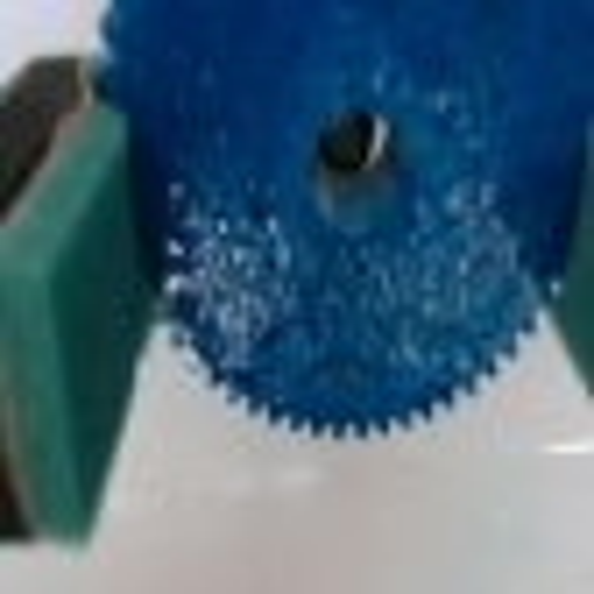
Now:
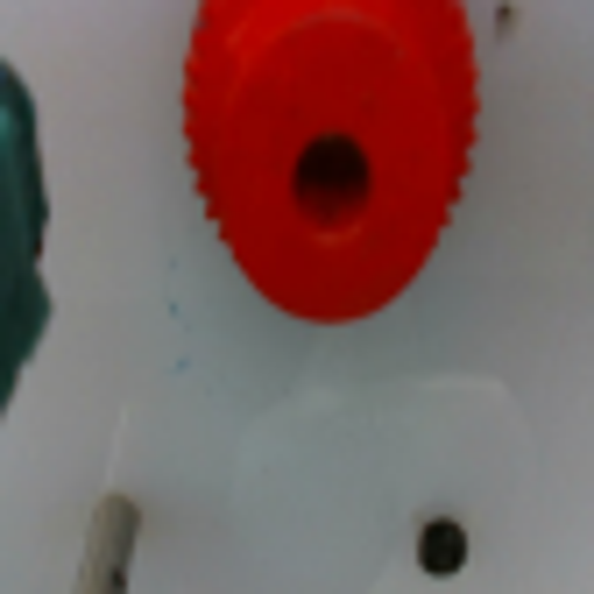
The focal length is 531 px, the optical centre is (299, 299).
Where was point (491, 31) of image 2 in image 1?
out of view
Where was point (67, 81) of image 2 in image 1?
out of view
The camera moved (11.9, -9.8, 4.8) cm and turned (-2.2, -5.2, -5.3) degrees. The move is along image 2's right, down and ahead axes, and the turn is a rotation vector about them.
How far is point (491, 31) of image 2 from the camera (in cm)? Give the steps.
In image 1: out of view, so can't triangulate
Depth ≈ 24.0 cm
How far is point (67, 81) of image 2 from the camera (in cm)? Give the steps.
In image 1: out of view, so can't triangulate
Depth ≈ 25.6 cm
